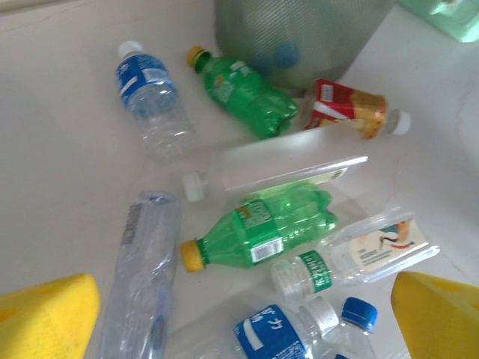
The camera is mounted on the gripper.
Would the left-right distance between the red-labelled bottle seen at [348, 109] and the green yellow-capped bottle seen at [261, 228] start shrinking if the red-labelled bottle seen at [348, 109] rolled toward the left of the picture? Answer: yes
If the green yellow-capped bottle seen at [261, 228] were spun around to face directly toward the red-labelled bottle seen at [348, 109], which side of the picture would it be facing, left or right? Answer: right
